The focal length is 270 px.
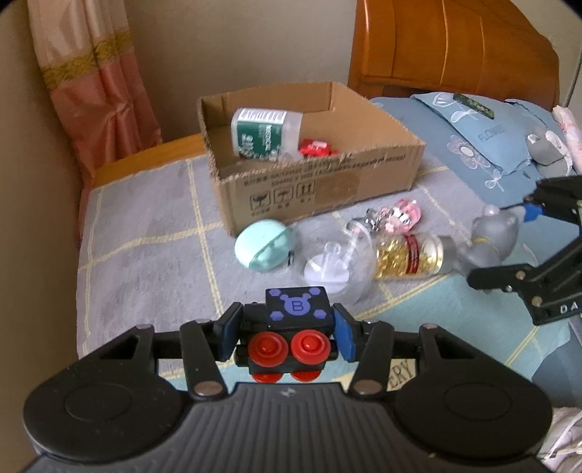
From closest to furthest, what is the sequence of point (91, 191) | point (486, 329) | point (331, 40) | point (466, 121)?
point (486, 329) → point (91, 191) → point (466, 121) → point (331, 40)

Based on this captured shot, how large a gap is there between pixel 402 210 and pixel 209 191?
0.237 m

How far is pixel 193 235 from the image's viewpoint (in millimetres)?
289

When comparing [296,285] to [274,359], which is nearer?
[274,359]

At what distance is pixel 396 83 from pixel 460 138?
291mm

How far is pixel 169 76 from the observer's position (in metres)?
0.720

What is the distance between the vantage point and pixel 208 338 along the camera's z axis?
101mm

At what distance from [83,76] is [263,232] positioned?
54.6 cm

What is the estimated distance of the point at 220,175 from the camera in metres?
0.331

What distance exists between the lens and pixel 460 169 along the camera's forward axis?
579mm

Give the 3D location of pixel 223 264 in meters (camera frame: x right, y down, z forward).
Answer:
(-0.065, 0.020, 0.269)

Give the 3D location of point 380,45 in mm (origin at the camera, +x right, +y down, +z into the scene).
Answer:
(295, -634, 655)

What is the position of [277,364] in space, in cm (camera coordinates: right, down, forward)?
(-0.5, 5.5, 11.6)

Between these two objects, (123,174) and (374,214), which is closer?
(374,214)

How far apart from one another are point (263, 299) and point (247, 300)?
1.4 cm

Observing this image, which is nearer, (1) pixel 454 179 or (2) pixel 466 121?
(1) pixel 454 179

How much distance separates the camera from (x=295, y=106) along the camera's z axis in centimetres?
44.7

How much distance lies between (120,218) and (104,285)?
10.0cm

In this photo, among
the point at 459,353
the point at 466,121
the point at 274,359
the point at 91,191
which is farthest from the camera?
the point at 466,121

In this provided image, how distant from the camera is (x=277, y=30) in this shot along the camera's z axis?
0.706m

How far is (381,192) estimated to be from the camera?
0.326 metres

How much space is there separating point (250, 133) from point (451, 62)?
99.1cm

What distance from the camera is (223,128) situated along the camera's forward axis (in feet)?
1.376
